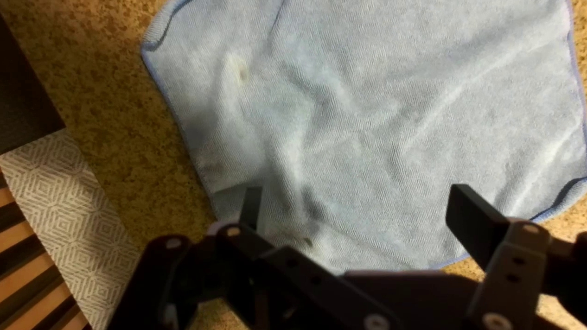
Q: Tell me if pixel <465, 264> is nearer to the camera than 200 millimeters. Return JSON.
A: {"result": false}
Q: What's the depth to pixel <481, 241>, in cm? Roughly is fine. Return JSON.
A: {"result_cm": 13}
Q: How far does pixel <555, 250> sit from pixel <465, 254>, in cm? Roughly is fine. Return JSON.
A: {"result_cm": 30}
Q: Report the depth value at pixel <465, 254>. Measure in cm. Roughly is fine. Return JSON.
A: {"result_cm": 38}
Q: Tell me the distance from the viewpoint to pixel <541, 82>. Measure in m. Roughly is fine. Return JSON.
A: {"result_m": 0.34}
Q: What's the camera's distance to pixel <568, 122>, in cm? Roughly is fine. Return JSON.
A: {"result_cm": 34}
